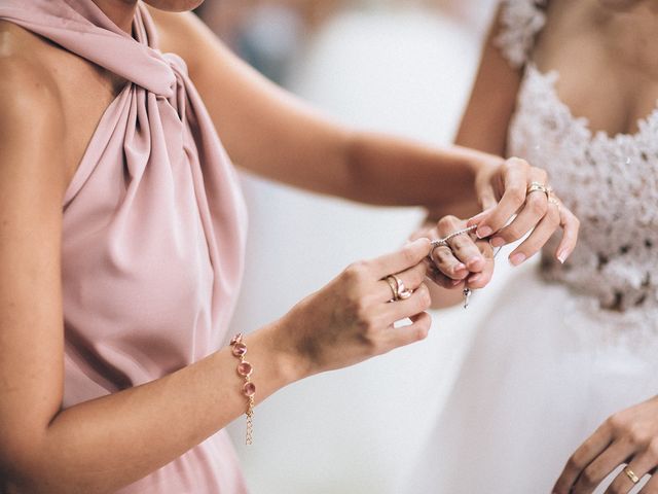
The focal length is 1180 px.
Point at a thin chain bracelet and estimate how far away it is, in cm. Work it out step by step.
Position in the image: (248, 384)
Edge pixels: (239, 332), (251, 443)
Apparent size = √((251 − 239)² + (443 − 332)²) = 112 px
Physical size ≈ 8.5 cm
Distance = focal length × physical size / apparent size = 1180 × 8.5 / 112 = 89.6 cm
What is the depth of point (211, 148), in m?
1.009
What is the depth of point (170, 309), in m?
0.939
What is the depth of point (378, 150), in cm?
120.3
